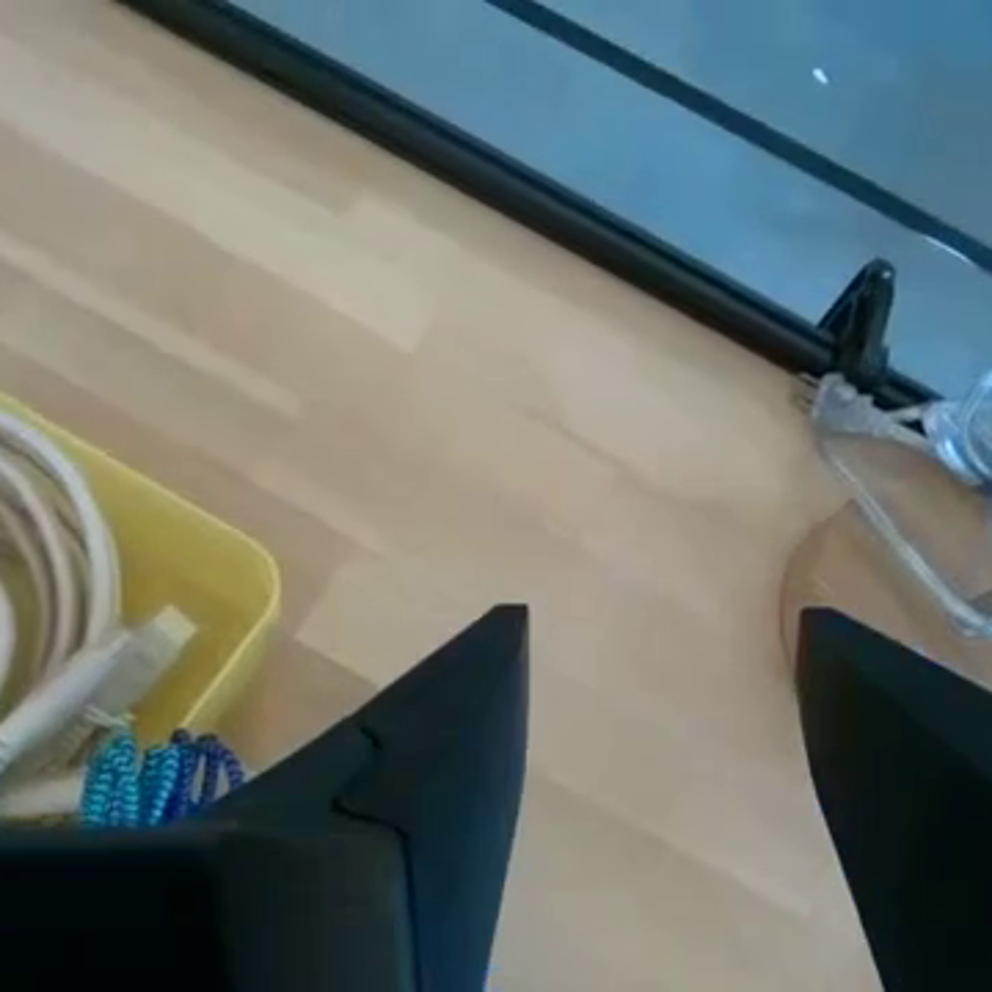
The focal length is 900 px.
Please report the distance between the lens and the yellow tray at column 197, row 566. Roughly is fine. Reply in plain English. I'd say 0.31 meters.
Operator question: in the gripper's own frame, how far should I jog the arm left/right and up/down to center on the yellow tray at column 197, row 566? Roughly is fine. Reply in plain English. You'd move 0.15 meters left and 0.08 meters down.
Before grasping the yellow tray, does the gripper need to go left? Yep.
